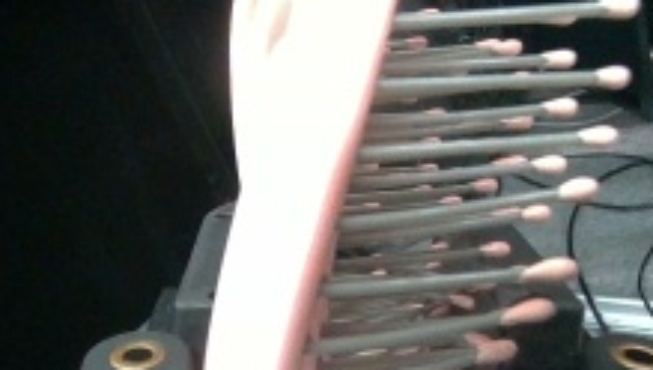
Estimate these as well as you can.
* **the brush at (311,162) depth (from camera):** 0.06 m
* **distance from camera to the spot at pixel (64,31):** 1.22 m
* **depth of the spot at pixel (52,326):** 1.22 m
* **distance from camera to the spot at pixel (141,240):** 1.39 m
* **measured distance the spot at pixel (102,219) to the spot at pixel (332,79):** 1.33 m
